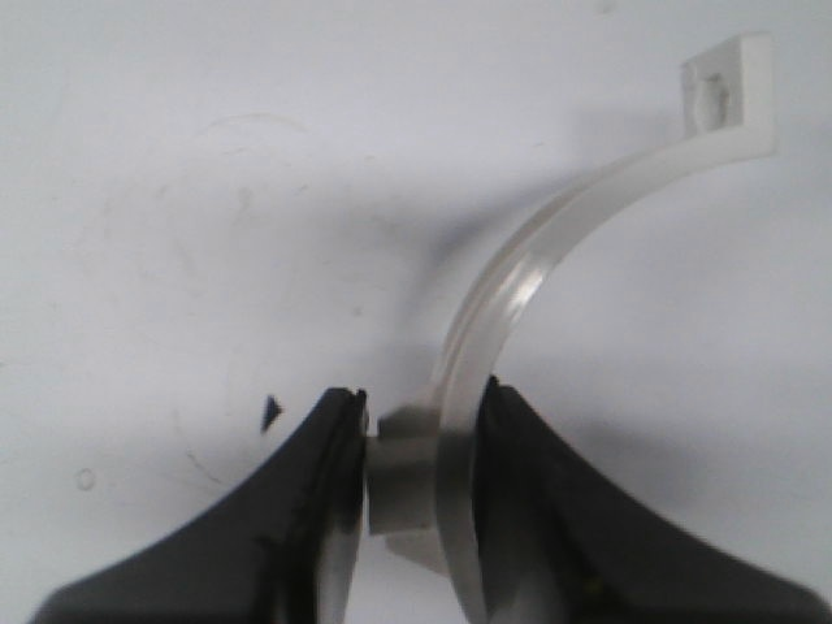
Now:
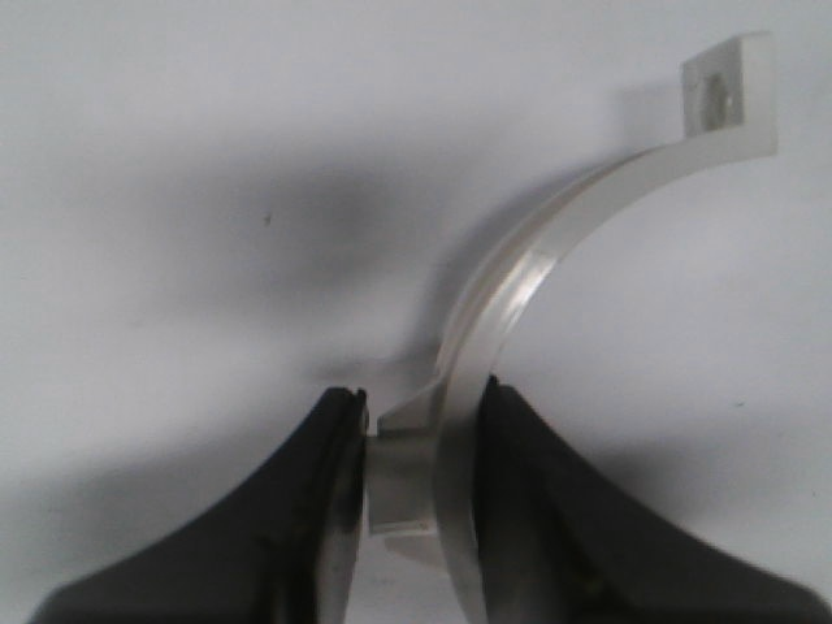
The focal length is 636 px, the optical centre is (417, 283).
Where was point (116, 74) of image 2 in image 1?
out of view
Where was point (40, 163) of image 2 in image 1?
out of view
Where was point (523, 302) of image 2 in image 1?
moved
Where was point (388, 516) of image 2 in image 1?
moved
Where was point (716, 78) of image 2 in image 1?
moved
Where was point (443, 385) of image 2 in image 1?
moved
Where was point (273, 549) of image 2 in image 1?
on the gripper
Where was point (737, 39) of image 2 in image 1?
moved
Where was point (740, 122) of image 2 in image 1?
moved
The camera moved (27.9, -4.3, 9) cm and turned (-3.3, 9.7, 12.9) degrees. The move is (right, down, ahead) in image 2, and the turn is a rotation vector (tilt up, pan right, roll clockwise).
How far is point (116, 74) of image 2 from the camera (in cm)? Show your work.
In image 1: out of view, so can't triangulate
Depth ≈ 12.8 cm
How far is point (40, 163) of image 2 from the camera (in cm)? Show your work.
In image 1: out of view, so can't triangulate
Depth ≈ 12.5 cm
